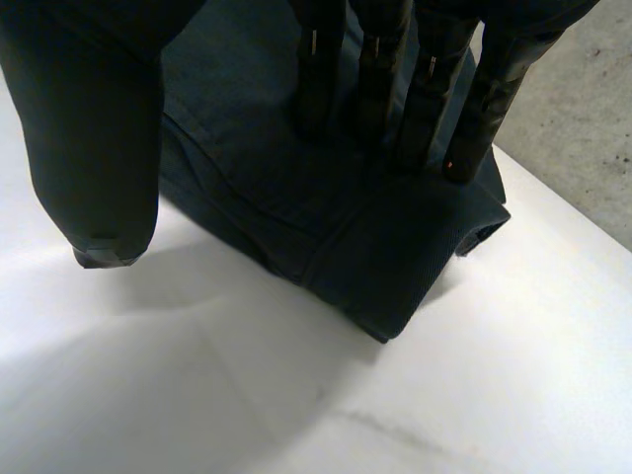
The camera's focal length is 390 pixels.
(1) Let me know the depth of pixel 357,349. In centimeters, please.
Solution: It's 14.6 centimeters away.
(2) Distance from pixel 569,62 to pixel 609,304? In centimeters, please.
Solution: About 34.3 centimeters apart.
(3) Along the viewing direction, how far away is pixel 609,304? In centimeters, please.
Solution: 30.0 centimeters or so.
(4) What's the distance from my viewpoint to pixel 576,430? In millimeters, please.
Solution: The camera is 170 millimeters from pixel 576,430.
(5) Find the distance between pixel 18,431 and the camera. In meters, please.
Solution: It's roughly 0.088 meters from the lens.
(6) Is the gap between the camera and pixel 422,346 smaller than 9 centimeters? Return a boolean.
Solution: False
